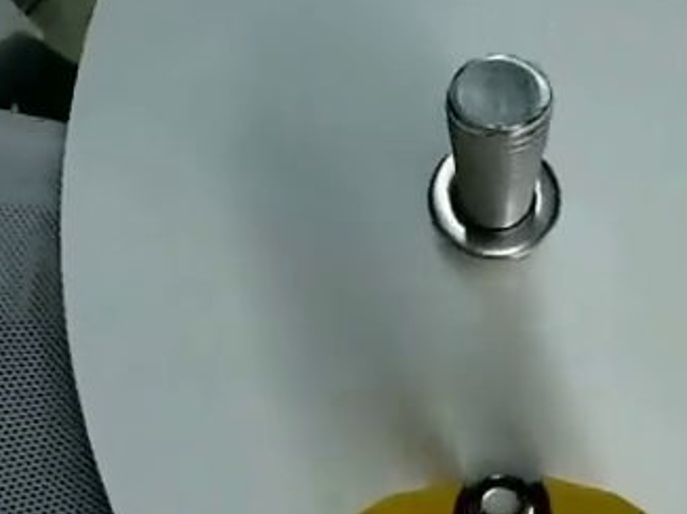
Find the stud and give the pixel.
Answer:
[498, 146]

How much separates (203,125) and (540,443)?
173 millimetres

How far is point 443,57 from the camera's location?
152mm

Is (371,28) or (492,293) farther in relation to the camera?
(371,28)

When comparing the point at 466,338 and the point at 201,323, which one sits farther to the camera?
the point at 201,323

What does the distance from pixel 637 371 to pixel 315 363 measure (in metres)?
0.099

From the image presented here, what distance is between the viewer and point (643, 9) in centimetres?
13.4

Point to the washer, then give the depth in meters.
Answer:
(502,506), 0.108 meters

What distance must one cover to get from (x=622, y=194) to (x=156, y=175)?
18.0 centimetres

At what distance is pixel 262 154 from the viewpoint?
16.3 centimetres

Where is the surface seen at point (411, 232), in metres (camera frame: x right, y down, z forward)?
(0.021, -0.008, 0.138)

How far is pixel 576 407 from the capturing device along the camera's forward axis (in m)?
0.110

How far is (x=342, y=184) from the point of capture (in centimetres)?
15.0

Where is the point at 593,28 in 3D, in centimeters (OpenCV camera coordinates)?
(9.0, -9.3, 13.8)

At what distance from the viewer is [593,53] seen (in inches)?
5.33

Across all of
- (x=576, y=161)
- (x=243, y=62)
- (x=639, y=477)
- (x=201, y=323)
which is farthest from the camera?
(x=243, y=62)

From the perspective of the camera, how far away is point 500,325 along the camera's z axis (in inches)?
4.83

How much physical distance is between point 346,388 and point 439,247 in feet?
0.170

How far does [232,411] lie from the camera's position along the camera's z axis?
5.62 inches
